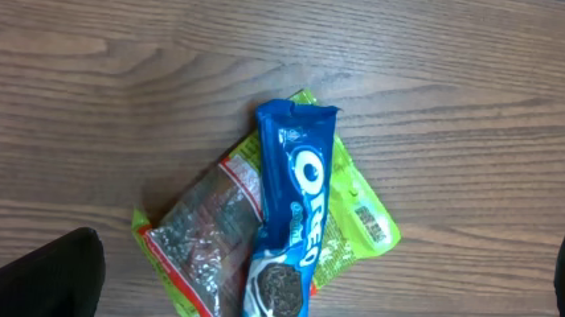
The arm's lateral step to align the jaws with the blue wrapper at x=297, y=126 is 0.018 metres to the left.
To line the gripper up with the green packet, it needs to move 0.087 metres to the left.
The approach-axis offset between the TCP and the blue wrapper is 0.180 metres.
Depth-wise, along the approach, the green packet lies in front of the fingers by 0.149 metres.
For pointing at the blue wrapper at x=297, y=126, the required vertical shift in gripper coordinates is down.
